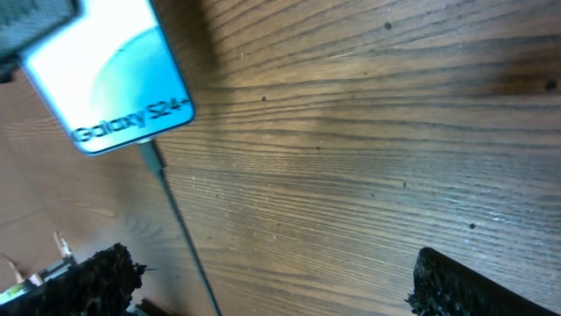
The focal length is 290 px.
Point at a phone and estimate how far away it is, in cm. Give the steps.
Position in the image: (100, 67)
Opposite edges: (44, 99), (169, 46)
Span in pixels = sqrt((169 - 44)^2 + (99 - 46)^2) = 136 px
Real span ≈ 7.8 cm
Depth = focal length * real span / span in pixels = 290 * 7.8 / 136 = 16.6 cm
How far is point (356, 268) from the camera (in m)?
0.201
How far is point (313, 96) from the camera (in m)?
0.168
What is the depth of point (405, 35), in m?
0.129
